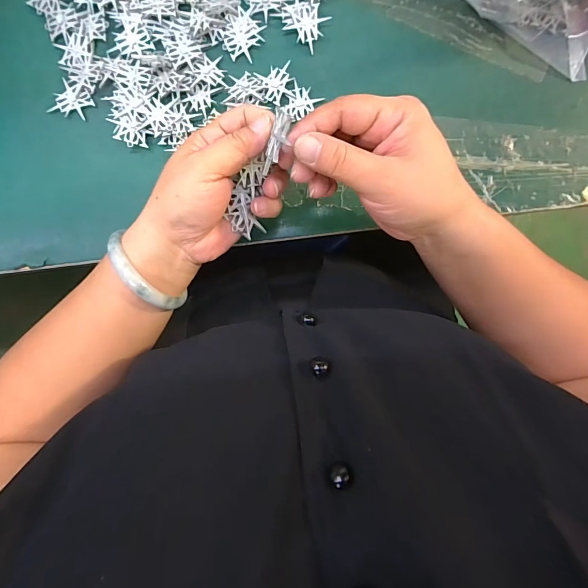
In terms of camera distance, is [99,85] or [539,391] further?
[99,85]

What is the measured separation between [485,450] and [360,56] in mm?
306

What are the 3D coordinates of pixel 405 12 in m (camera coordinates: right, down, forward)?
(0.099, -0.256, 0.313)

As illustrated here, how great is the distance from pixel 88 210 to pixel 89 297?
0.349ft

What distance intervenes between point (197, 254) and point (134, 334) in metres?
0.07

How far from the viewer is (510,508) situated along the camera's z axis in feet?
0.54

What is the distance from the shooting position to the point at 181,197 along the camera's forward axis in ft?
0.69

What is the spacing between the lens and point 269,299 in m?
0.31

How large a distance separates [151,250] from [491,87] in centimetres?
31.9

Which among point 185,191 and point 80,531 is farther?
point 185,191

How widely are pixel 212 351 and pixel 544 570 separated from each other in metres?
0.17

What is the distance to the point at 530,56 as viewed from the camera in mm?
319

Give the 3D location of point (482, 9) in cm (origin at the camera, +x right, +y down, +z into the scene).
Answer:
(16.4, -25.1, 30.7)

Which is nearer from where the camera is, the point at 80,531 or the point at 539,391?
the point at 80,531

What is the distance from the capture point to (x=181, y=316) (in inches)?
13.00

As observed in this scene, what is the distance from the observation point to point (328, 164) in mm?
202

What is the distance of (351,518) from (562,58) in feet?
1.29

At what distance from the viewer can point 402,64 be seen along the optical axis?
31.1cm

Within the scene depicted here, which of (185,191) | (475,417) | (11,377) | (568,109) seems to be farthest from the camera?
(568,109)

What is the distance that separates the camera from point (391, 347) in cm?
21.2

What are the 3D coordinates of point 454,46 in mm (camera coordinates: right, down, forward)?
(141, -222, 315)

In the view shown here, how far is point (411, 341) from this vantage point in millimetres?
220

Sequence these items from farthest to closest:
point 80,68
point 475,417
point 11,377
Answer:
point 80,68 > point 11,377 > point 475,417
